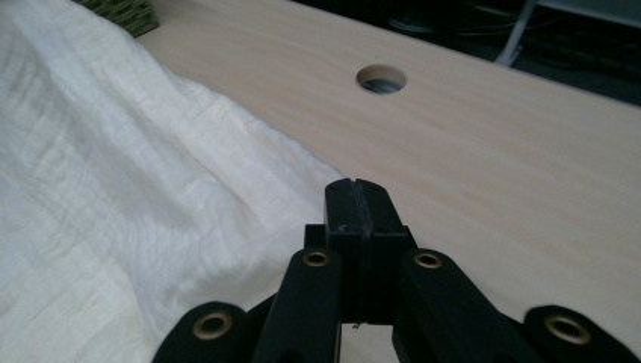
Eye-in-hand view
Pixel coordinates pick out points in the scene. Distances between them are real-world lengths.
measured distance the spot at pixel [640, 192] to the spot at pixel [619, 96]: 144.3 centimetres
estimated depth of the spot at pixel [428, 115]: 28.7 centimetres
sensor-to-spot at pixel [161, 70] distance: 17.8 centimetres
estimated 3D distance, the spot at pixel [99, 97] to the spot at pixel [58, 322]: 13.5 centimetres
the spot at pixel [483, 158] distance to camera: 25.4 centimetres
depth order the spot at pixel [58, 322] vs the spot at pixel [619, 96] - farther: the spot at pixel [619, 96]
